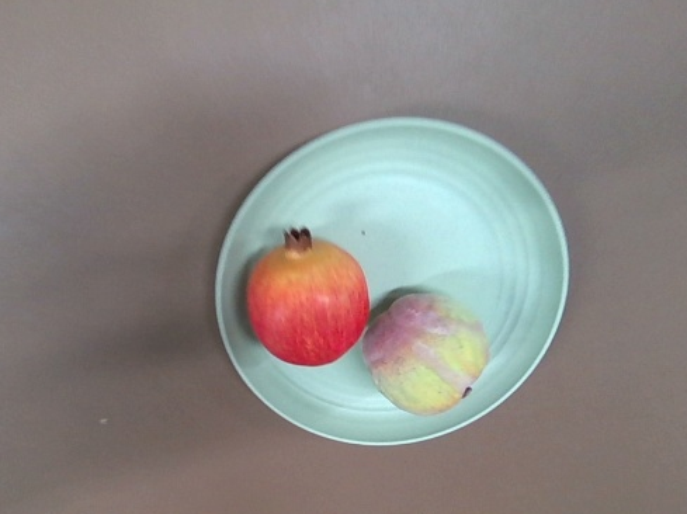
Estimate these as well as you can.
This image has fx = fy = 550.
Input: If someone wrote a minus sign in front of their answer for the length of the mint green plate at (430, 204) minus the length of the blushed fruit at (427, 344), did they err?
Output: yes
Input: Is it a mistake to try to cover the blushed fruit at (427, 344) with a cloth cut exactly to the outline of the mint green plate at (430, 204)?
Output: no
